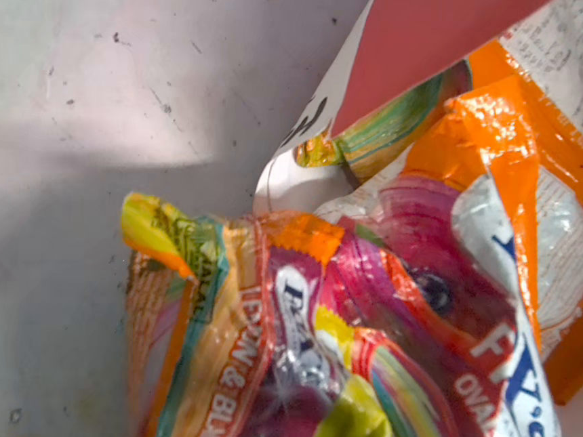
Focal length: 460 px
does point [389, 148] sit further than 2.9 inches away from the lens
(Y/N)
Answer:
Y
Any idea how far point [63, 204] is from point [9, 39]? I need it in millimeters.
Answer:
48 millimeters
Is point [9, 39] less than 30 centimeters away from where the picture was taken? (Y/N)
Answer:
Y
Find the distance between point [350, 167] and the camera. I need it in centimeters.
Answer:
15.8 centimeters
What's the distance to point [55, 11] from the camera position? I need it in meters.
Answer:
0.128 meters
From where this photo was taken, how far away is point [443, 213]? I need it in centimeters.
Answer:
12.4 centimeters
